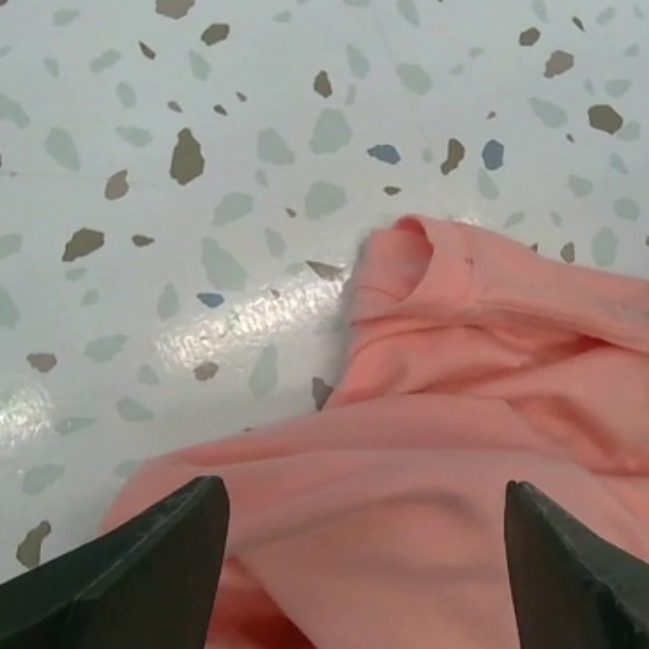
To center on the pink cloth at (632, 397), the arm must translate right.
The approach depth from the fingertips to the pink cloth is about 131mm.
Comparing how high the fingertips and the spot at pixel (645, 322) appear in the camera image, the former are lower.
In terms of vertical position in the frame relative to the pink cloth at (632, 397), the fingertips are further down.
